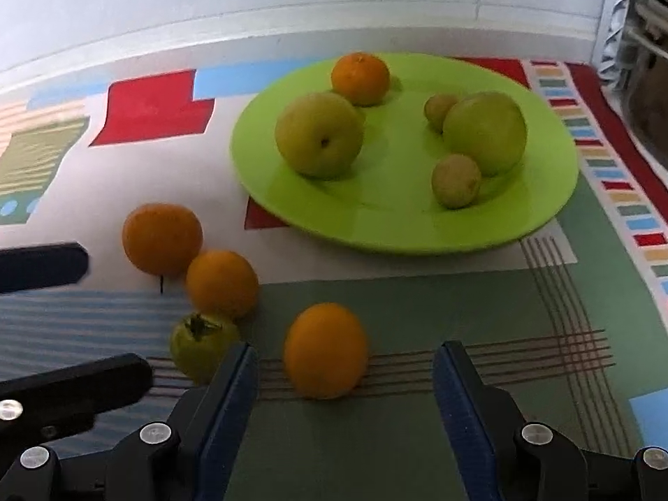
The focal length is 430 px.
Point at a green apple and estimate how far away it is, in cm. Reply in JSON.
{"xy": [317, 131], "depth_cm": 22.3}
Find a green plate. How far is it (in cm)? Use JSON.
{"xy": [383, 206], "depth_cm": 23.2}
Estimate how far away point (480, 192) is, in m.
0.230
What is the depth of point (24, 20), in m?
0.298
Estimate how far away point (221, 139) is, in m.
0.297
